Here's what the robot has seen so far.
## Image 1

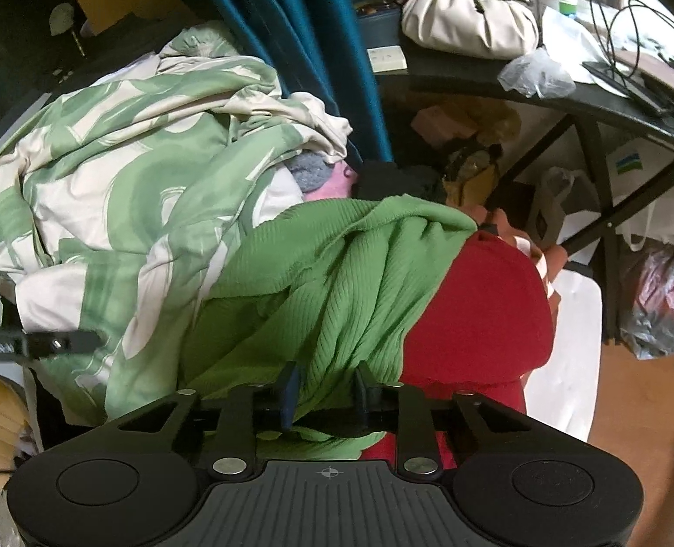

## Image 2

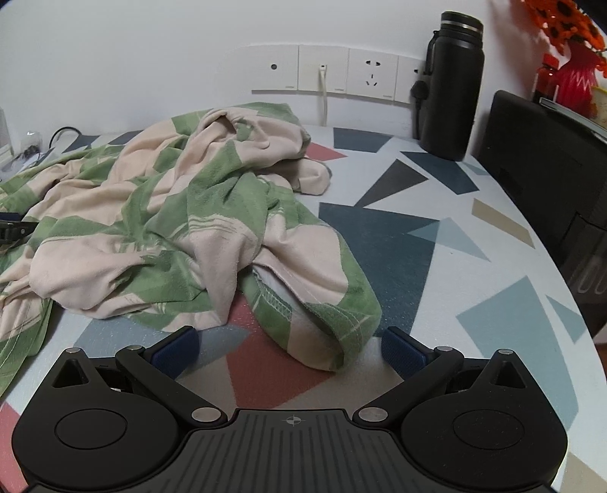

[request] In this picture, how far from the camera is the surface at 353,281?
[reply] Around 162 mm
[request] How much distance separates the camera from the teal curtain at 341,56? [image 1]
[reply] Around 341 mm
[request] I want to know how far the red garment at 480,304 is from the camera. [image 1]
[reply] Around 192 mm
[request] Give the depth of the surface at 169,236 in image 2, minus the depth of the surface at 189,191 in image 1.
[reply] -40 mm
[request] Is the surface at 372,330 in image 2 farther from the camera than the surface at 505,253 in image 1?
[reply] No
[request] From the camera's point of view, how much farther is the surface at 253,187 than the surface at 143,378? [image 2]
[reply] Around 99 mm
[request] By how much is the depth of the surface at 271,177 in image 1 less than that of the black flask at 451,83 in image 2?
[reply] 70 mm
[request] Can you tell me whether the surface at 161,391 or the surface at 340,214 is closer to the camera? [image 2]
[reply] The surface at 161,391
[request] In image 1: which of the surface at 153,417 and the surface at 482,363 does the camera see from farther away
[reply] The surface at 482,363
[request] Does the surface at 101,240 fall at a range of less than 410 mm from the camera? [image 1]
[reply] Yes
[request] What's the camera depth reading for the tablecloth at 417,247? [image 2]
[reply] Around 223 mm
